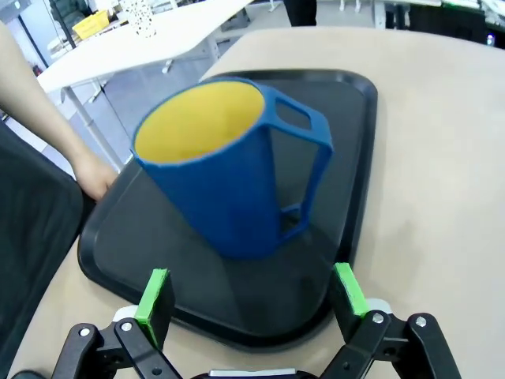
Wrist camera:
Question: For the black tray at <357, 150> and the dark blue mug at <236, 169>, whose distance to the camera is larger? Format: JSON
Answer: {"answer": "black tray"}

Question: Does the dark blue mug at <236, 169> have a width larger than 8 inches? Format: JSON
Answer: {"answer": false}

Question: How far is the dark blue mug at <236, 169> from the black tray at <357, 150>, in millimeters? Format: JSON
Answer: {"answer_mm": 173}

